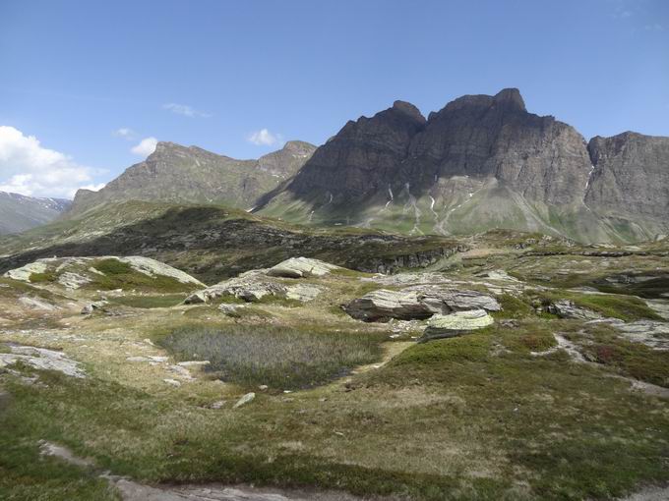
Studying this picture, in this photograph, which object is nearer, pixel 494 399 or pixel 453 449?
pixel 453 449

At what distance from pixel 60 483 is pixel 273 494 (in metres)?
8.57

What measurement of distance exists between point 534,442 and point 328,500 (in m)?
12.4

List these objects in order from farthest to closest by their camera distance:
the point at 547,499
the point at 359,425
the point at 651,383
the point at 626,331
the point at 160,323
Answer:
the point at 160,323 > the point at 626,331 > the point at 651,383 > the point at 359,425 > the point at 547,499

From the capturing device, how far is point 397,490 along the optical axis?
695 inches

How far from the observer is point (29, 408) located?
75.8 feet

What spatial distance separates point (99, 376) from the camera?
31906 mm

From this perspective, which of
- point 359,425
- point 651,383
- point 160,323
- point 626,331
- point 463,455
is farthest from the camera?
point 160,323

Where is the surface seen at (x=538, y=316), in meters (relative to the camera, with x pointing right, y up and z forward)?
(33.04, -10.75, 67.00)

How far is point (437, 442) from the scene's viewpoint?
22.5 m

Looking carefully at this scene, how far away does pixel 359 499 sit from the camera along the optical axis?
17.1 m

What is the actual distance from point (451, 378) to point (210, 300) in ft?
167

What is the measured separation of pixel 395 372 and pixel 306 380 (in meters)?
8.20

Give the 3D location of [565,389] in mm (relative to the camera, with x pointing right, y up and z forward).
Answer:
(17128, -10335, 30734)

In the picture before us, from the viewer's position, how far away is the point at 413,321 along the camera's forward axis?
6431 cm

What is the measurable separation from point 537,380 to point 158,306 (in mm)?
65155

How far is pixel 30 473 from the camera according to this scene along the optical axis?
682 inches

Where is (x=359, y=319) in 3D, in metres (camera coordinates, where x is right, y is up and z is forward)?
(4.10, -11.34, 67.69)

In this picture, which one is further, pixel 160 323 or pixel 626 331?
pixel 160 323

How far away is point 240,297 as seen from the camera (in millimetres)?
75062

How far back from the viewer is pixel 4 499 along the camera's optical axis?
15.1 m

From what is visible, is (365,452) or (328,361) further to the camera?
(328,361)

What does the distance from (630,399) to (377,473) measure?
2148 centimetres
